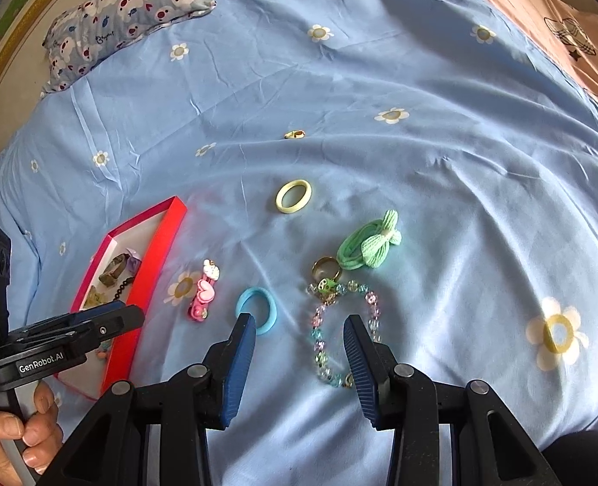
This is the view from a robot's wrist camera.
the point at (225, 207) distance from viewpoint: 0.31 metres
the point at (350, 465) or the point at (287, 132) farther away: the point at (287, 132)
the point at (400, 101) distance from viewpoint: 0.33 metres
depth to the point at (291, 255): 0.22 metres
the point at (277, 87) to the point at (183, 130) dist: 0.23 metres
the point at (277, 87) depth (from camera): 0.45 metres
